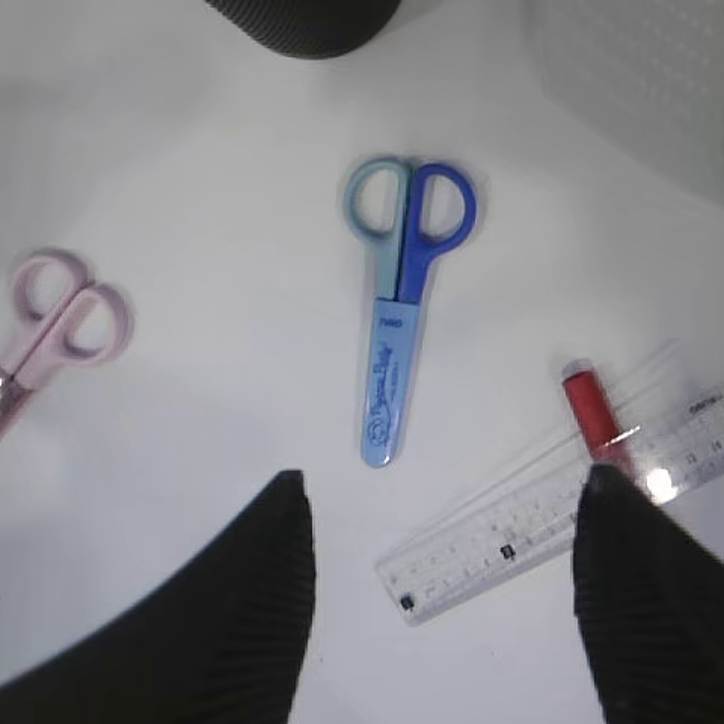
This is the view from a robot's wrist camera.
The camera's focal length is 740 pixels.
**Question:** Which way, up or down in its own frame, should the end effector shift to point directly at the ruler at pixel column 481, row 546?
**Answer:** down

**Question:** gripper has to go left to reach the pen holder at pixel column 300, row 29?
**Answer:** yes

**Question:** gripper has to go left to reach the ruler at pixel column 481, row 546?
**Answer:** no

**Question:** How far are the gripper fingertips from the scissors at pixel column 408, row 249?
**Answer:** 7 inches

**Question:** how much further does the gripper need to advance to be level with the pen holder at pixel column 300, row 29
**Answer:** 7 inches

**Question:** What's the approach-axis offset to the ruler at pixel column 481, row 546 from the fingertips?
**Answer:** 5 inches

